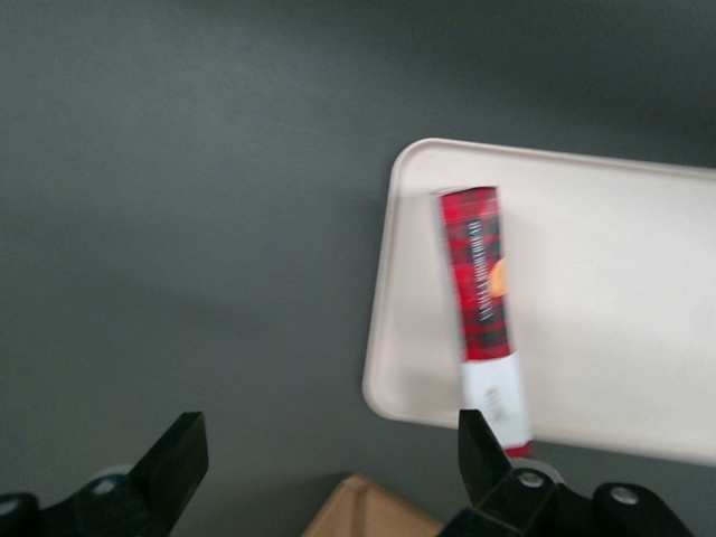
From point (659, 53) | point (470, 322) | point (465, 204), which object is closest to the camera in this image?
point (465, 204)

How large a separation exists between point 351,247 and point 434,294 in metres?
0.090

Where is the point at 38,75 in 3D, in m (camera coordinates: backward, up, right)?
(-0.397, 0.183, -0.296)

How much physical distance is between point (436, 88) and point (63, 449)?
53.1cm

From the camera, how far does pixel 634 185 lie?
0.382 meters

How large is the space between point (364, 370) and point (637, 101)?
0.343 meters

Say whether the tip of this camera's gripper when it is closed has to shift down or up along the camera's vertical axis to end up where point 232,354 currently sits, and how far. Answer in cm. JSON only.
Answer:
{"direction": "down", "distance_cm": 2.7}

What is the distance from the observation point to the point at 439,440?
17.11 inches

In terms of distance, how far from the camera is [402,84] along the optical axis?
1.246 ft

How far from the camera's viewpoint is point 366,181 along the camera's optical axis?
0.396m

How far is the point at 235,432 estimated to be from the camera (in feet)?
1.475

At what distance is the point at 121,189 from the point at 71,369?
198 millimetres

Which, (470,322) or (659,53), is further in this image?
(659,53)

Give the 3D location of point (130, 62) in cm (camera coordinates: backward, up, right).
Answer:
(-39.0, 19.2, -20.9)

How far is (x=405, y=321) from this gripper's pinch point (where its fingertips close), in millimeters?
259

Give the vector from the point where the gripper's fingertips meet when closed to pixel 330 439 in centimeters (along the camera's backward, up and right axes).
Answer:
(-28.0, -11.6, -1.9)

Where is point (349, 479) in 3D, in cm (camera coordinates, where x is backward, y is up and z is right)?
(-44.1, -20.9, -1.2)

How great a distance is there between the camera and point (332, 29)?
14.77 inches

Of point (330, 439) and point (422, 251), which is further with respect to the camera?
point (330, 439)

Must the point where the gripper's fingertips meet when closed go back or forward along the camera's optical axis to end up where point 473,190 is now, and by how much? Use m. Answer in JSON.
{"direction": "forward", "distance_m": 0.133}

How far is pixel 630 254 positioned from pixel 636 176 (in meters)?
0.070

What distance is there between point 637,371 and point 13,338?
0.623 meters

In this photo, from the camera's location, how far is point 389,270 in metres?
0.409

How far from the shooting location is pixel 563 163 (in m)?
0.383

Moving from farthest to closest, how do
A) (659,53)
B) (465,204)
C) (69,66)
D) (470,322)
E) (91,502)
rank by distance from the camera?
(69,66)
(659,53)
(470,322)
(465,204)
(91,502)

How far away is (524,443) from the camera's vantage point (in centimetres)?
33.7

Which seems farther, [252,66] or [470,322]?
[252,66]
